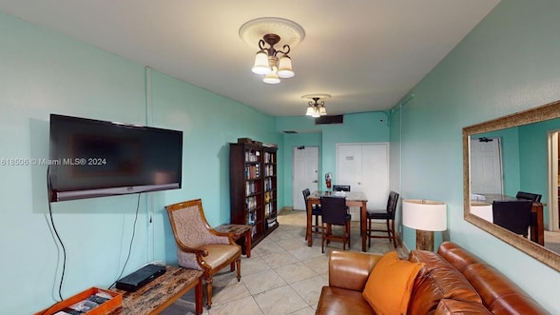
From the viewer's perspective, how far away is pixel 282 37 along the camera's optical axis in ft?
6.41

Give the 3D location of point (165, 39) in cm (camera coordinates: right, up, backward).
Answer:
(-95, 99, -212)

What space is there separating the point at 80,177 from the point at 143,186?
1.69ft

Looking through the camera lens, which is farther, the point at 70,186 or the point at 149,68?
the point at 149,68

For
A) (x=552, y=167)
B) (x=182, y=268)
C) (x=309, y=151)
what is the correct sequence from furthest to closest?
(x=309, y=151) → (x=182, y=268) → (x=552, y=167)

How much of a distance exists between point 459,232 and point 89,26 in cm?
336

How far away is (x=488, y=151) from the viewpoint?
1.59 metres

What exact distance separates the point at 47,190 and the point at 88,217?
38cm

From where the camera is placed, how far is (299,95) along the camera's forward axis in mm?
3993

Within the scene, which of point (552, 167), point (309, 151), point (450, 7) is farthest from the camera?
point (309, 151)

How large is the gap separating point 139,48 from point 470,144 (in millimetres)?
2901

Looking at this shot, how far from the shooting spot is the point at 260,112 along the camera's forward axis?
550 cm

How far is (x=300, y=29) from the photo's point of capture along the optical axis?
6.13 ft

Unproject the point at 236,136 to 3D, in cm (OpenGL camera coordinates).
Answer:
(-78, 38, -449)

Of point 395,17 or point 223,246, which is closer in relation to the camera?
point 395,17

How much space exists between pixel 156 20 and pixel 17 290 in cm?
212

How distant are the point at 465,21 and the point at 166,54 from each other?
2520mm

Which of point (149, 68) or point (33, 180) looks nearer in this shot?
point (33, 180)

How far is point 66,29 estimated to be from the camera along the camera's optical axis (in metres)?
1.99

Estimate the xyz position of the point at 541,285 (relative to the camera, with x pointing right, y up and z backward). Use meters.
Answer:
(1.25, -0.61, -1.10)

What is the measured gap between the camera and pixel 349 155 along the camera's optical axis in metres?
5.72

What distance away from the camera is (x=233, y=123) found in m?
4.39

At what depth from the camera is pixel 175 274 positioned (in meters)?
2.43
